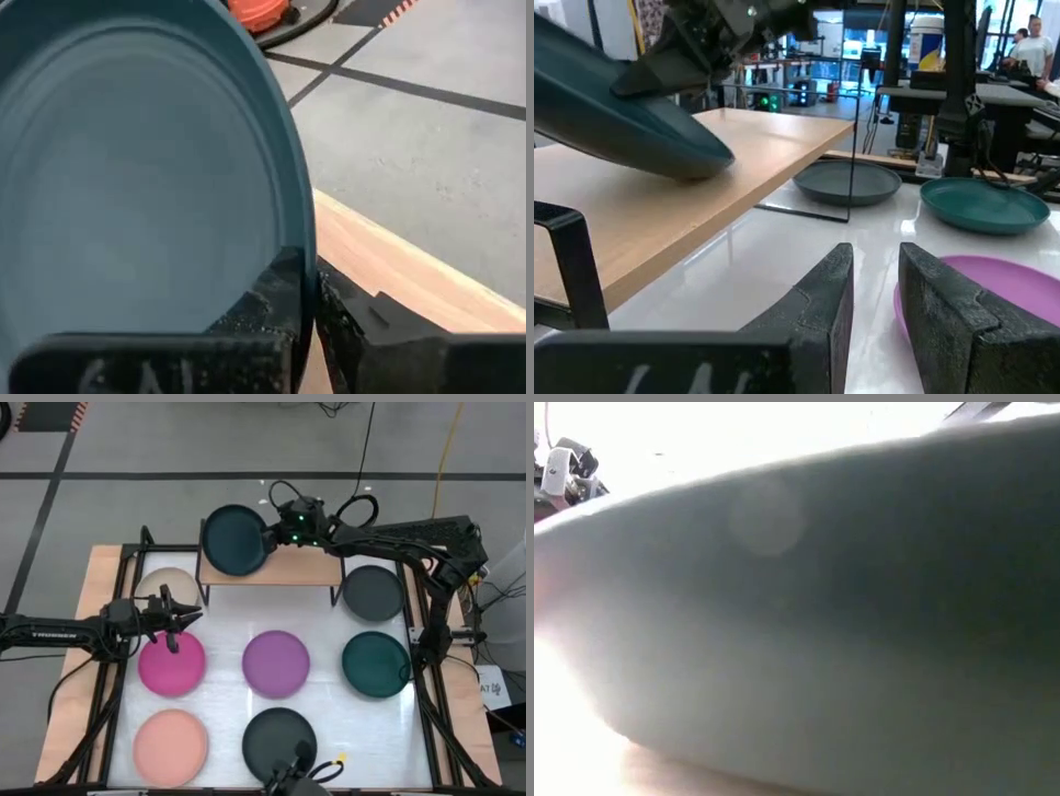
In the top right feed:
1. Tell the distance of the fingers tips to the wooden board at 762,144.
264 mm
